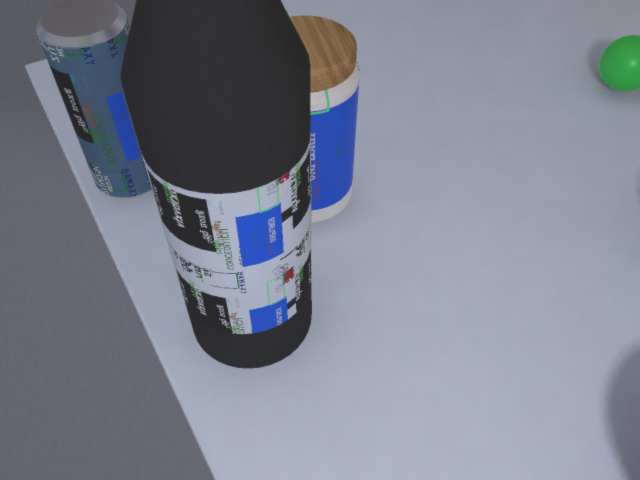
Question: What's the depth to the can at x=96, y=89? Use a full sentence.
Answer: The camera's distance to the can at x=96, y=89 comes out to 37.6 centimetres.

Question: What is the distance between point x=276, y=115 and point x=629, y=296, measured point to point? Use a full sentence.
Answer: Measured point to point, point x=276, y=115 and point x=629, y=296 are 29.0 centimetres apart.

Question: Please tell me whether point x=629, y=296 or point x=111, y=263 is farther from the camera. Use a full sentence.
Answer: Looking at point x=629, y=296 and point x=111, y=263, the one further back is point x=111, y=263.

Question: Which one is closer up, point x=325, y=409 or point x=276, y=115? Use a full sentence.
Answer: In the depth comparison of point x=325, y=409 and point x=276, y=115, the closer one is point x=276, y=115.

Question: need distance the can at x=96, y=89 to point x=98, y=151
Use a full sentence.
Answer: Between the can at x=96, y=89 and point x=98, y=151, the distance is 5.2 centimetres.

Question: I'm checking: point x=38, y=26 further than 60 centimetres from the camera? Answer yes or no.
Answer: No.

